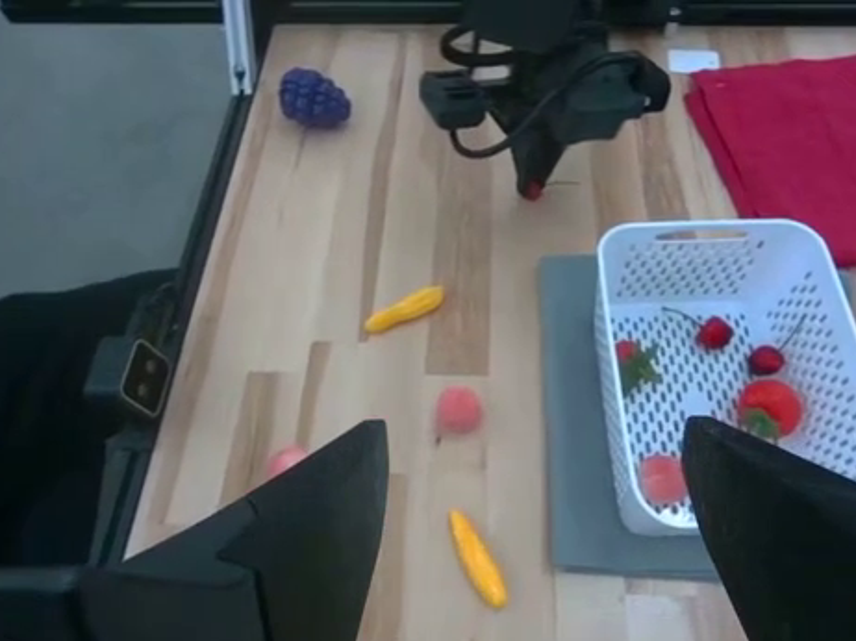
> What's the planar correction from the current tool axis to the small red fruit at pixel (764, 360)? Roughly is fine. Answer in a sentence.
You'd move 0.19 metres right and 0.11 metres down.
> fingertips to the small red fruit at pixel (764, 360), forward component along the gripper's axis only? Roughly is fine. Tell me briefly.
Something like 0.29 metres.
